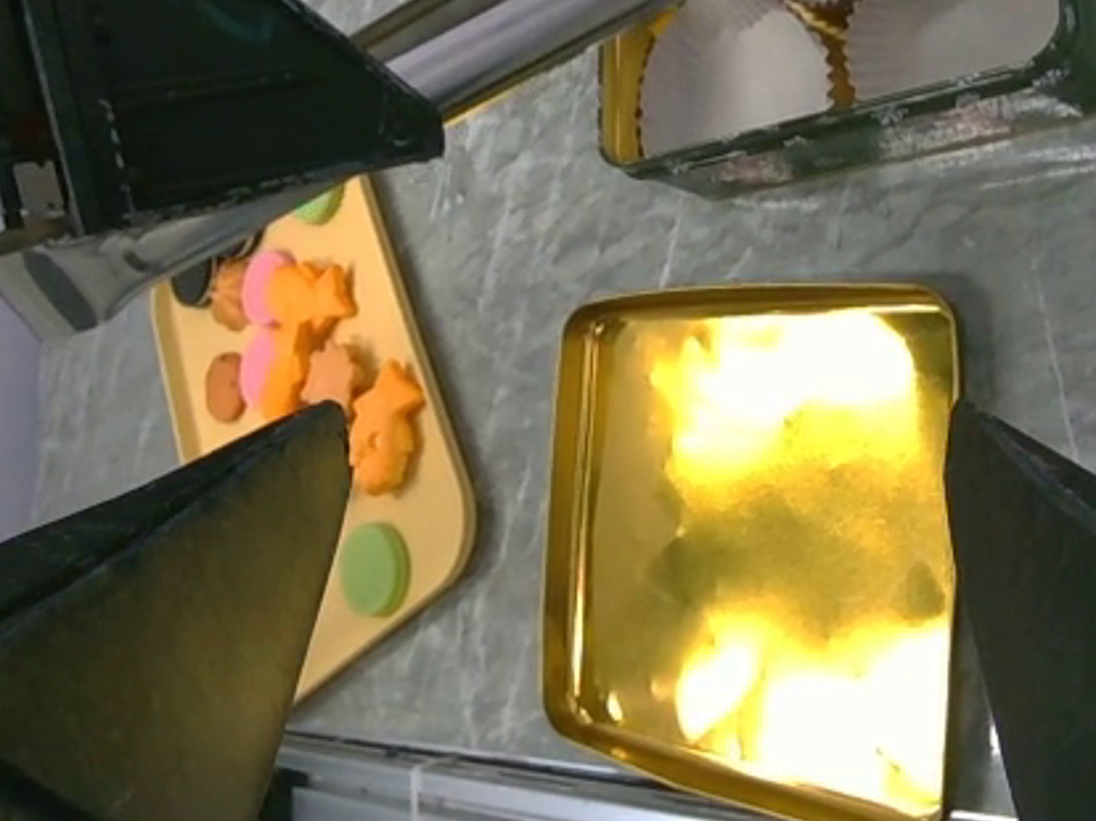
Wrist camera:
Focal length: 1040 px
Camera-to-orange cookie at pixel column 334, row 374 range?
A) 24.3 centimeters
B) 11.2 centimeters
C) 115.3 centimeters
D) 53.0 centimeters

D

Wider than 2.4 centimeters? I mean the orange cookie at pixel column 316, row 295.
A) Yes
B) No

A

